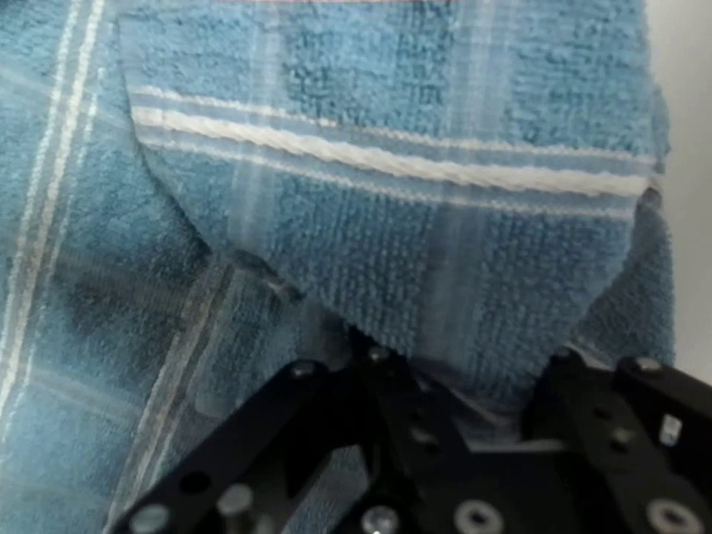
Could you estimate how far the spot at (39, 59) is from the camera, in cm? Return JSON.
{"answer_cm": 14.4}
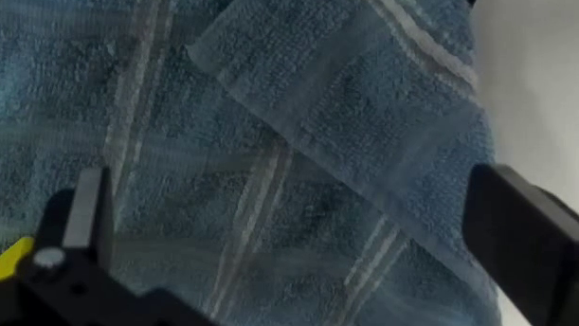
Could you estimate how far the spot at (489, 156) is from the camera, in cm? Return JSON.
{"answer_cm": 26.1}
